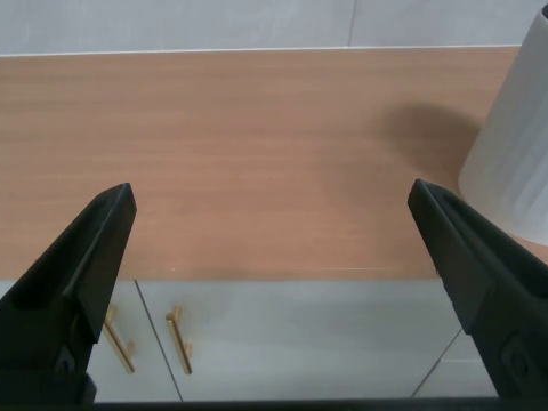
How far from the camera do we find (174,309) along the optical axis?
0.41 m

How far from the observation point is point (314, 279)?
0.36 m

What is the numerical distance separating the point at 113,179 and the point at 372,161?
339 millimetres

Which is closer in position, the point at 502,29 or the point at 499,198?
the point at 499,198

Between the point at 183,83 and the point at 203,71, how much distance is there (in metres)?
0.07

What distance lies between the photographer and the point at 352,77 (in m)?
0.71

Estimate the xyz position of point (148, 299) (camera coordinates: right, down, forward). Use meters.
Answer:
(-0.134, 0.100, 0.384)

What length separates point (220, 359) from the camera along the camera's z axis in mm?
519

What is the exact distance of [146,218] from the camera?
408 mm

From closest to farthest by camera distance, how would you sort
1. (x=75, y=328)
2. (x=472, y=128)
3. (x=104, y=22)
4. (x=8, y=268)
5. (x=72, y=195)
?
(x=75, y=328)
(x=8, y=268)
(x=72, y=195)
(x=472, y=128)
(x=104, y=22)

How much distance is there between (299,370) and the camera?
1.841 feet

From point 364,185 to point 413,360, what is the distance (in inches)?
10.84

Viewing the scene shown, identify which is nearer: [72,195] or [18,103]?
[72,195]

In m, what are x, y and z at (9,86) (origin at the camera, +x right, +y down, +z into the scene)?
(-0.511, -0.231, 0.674)

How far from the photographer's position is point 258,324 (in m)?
0.44

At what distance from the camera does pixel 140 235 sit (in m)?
0.39

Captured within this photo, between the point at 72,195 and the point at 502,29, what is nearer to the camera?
the point at 72,195

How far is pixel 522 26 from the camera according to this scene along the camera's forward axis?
804 mm

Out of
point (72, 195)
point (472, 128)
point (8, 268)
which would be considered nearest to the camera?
point (8, 268)

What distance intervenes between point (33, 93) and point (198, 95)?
1.019 ft

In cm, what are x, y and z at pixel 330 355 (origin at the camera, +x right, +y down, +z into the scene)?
(7.8, 20.9, 51.8)

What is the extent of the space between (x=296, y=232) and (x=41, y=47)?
0.76 m

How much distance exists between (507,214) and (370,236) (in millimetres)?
137
